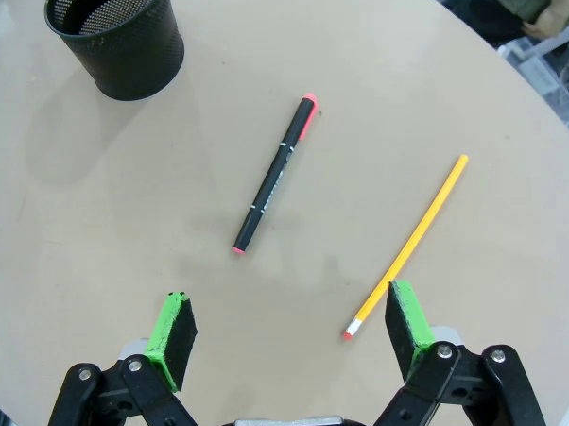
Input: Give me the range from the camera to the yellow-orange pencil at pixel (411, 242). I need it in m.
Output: 0.259
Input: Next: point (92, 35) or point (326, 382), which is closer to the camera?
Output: point (92, 35)
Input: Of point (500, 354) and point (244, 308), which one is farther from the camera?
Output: point (244, 308)
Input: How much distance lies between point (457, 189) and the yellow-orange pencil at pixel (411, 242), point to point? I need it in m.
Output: 0.069
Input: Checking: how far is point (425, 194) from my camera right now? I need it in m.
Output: 0.268
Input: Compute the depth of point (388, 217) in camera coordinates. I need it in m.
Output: 0.262
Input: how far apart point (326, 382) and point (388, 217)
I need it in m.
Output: 0.138
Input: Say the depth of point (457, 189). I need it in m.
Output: 0.273
